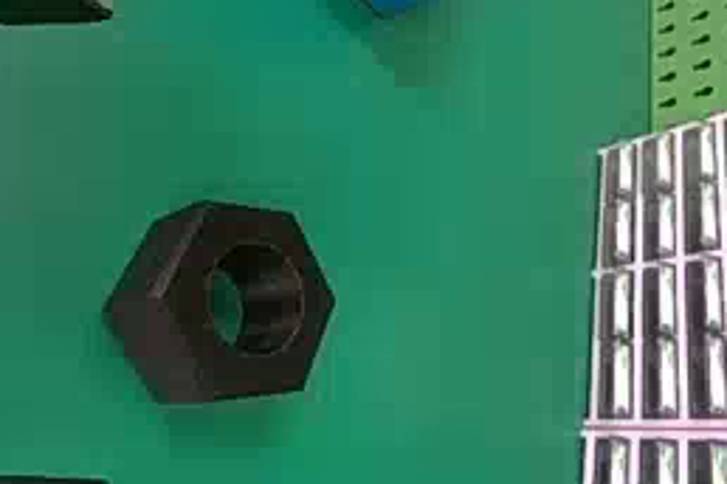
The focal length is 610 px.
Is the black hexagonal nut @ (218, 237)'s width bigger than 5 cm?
yes
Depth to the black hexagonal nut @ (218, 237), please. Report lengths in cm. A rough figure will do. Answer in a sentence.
The depth of the black hexagonal nut @ (218, 237) is 26 cm.
